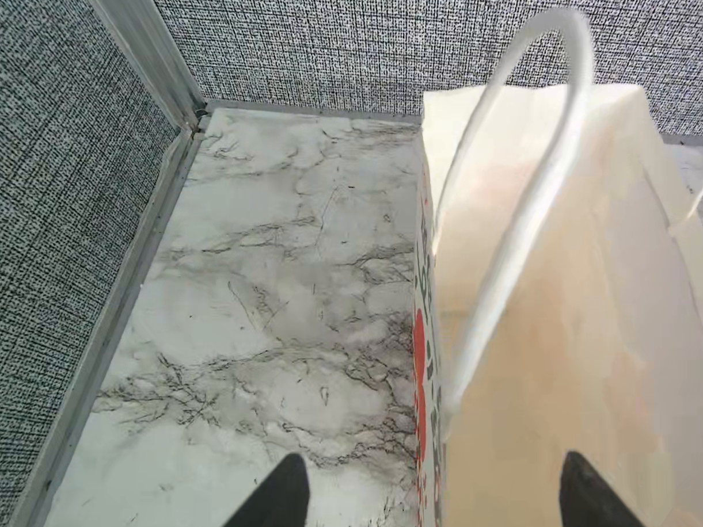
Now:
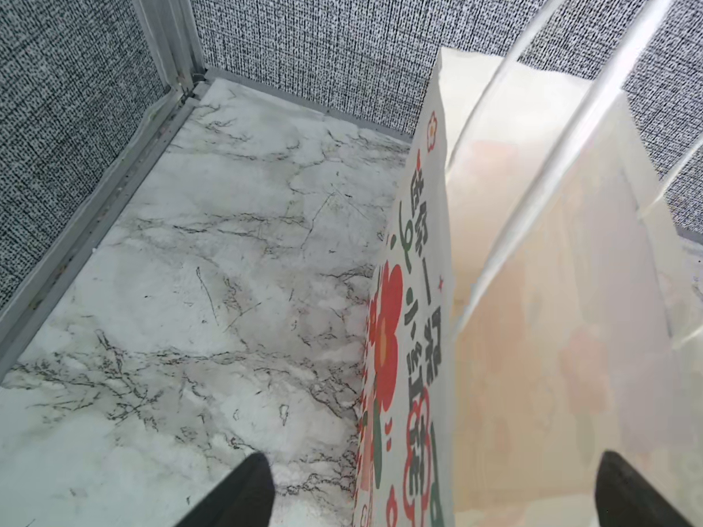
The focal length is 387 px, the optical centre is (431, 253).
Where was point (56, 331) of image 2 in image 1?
[125, 359]
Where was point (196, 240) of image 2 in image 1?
[222, 258]
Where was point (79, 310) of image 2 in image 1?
[139, 338]
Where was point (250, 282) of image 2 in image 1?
[275, 286]
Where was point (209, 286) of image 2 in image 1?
[241, 296]
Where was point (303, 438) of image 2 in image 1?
[345, 414]
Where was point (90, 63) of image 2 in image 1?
[105, 125]
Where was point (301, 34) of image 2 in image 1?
[278, 45]
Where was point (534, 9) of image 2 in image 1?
out of view
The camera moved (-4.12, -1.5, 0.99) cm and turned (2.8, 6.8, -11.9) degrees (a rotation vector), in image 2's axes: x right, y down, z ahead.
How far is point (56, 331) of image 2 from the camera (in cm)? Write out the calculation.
Match in image 1: (125, 359)
Lens distortion: small
Corrected for the turn = (125, 359) rotated by (-2.8, -6.8, 11.9) degrees = (18, 314)
Disparity in x = 18 − 56 = -38 px
Pixels from centre = 18 − 431 = -413 px
Depth = (focal length × move right − pixels from centre × move ahead) / disparity = (387 × (-4.12) − (-413) × 0.99) / (-38) = (-1594.44 − (-408.87)) / (-38) = -1185.57 / (-38) = 31.2 cm
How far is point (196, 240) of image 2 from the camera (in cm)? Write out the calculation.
Match in image 1: (222, 258)
Lens distortion: small
Corrected for the turn = (222, 258) rotated by (-2.8, -6.8, 11.9) degrees = (161, 226)
Disparity in x = 161 − 196 = -35 px
Pixels from centre = 161 − 431 = -270 px
Depth = (focal length × move right − pixels from centre × move ahead) / disparity = (387 × (-4.12) − (-270) × 0.99) / (-35) = (-1594.44 − (-267.3)) / (-35) = -1327.14 / (-35) = 37.9 cm
